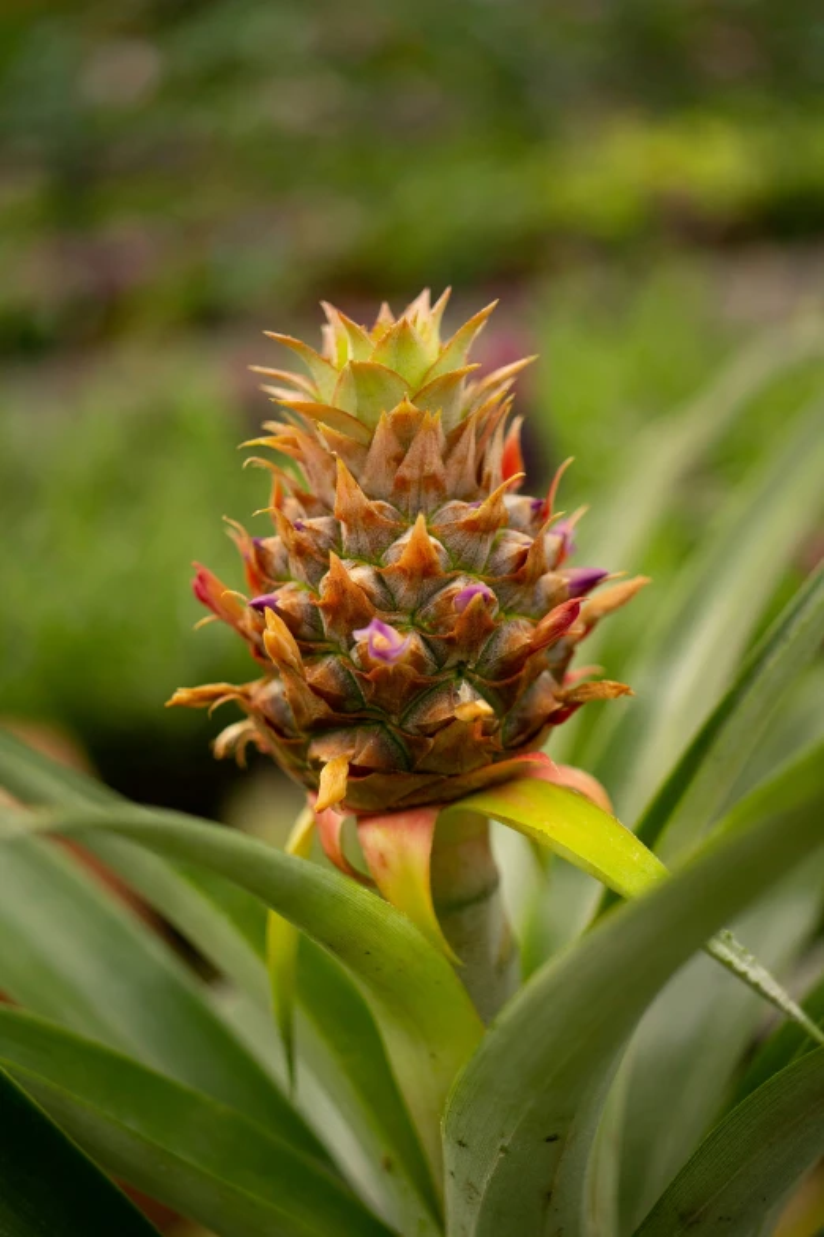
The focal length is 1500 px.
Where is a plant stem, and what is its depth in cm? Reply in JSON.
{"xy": [474, 910], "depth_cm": 34.4}
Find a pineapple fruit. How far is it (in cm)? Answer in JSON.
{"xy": [401, 577], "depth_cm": 31.8}
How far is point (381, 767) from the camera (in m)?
0.319
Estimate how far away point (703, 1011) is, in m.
0.413
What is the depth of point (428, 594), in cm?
32.0
